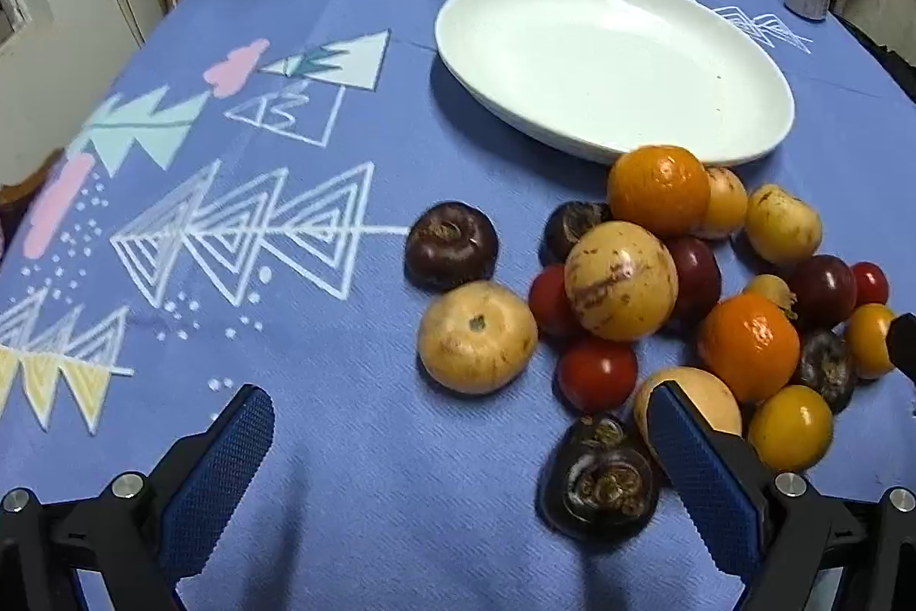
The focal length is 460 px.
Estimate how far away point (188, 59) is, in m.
0.35
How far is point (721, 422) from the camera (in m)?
0.14
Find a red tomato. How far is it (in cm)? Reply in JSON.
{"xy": [596, 374], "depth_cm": 16.0}
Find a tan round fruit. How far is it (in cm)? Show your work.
Pixel: (479, 336)
Endpoints: (423, 365), (530, 312)
Size in the image = sqrt((530 - 423)**2 + (365 - 312)**2) = 119 px
Physical size ~ 4.4 cm
Distance from the camera = focal length * physical size / size in the image = 460 * 4.4 / 119 = 17.0 cm
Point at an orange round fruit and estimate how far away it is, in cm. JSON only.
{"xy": [658, 187], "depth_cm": 17.4}
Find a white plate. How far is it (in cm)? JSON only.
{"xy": [600, 64], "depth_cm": 30.6}
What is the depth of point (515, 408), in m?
0.18
